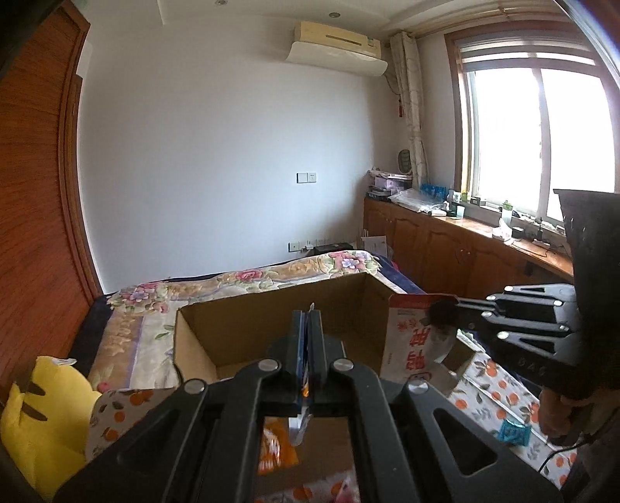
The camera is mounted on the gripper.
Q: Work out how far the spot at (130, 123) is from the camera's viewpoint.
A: 121.2 cm
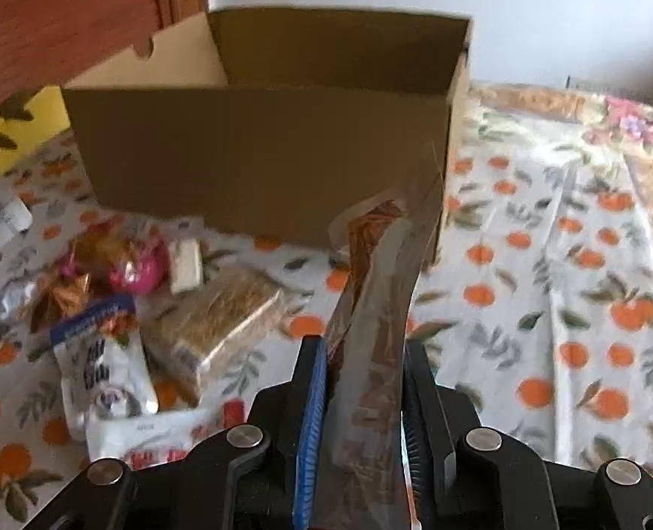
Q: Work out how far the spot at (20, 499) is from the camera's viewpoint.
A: 19.3 cm
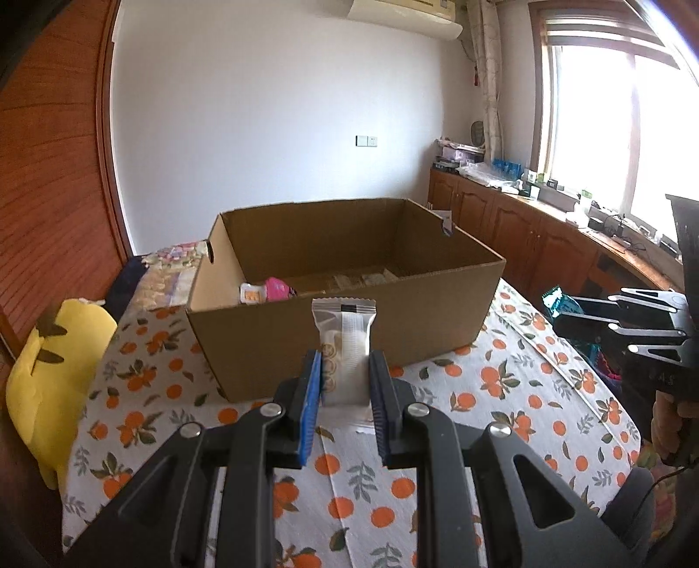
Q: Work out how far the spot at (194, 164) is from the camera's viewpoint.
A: 153.9 cm
